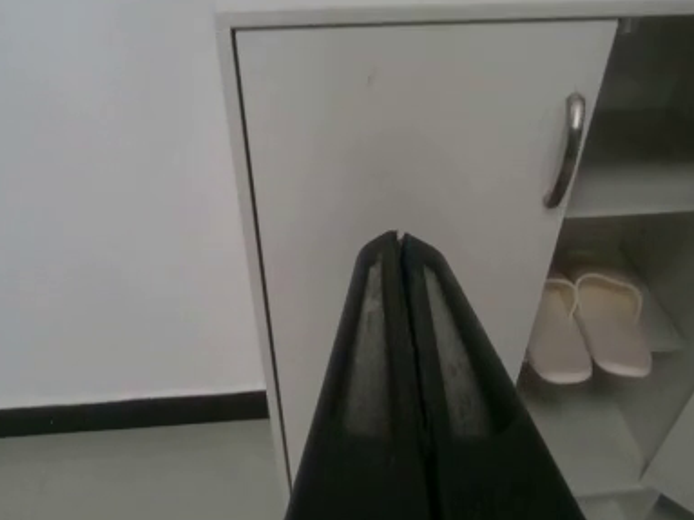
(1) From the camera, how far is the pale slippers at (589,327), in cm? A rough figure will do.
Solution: Approximately 67 centimeters.
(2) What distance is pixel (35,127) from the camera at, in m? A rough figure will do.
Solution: 0.63 meters, roughly.
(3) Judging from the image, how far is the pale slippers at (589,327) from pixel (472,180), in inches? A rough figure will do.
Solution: I get 14 inches.
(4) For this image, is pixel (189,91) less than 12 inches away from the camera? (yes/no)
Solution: no
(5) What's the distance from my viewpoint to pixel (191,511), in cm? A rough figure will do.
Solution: 85 centimeters.
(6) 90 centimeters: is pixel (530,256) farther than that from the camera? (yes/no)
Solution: no
